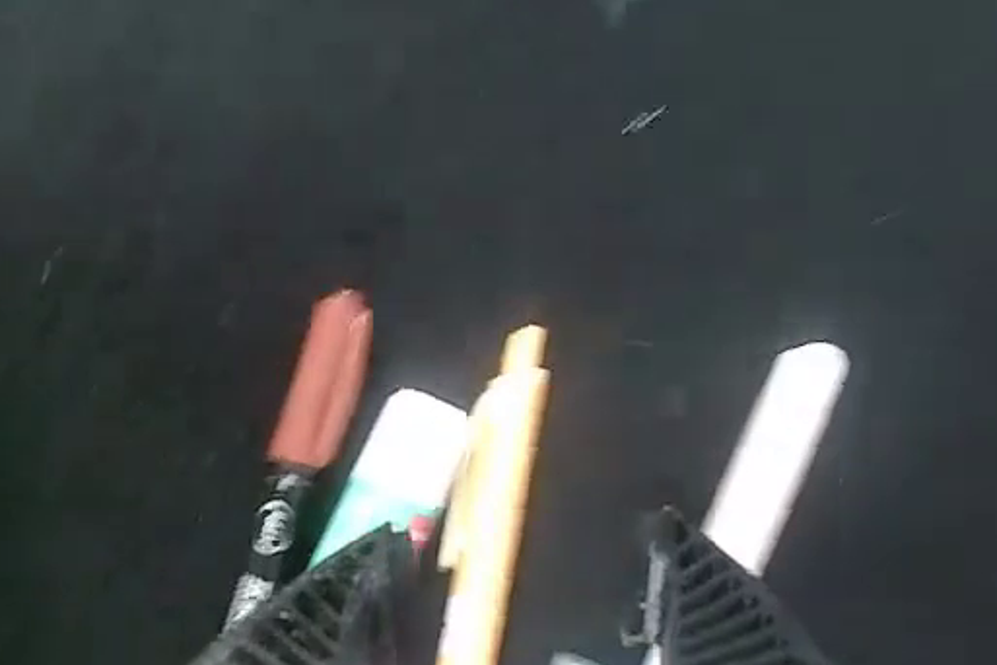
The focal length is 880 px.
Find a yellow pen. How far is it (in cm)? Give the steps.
Pixel: (482, 529)
Opposite edges: (445, 615), (504, 626)
Size in pixels = √((504 - 445)² + (626 - 615)²) = 60 px
True size ≈ 1.4 cm
Depth = focal length · true size / size in pixels = 880 · 1.4 / 60 = 20.5 cm
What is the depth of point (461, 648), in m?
0.20
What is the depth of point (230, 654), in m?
0.10
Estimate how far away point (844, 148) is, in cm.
22.1
